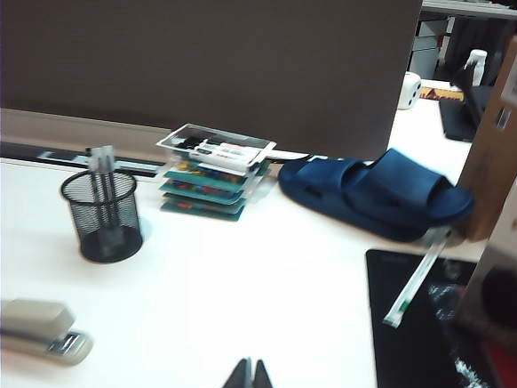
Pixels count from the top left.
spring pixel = no spring visible
stapler (x, y) = (41, 331)
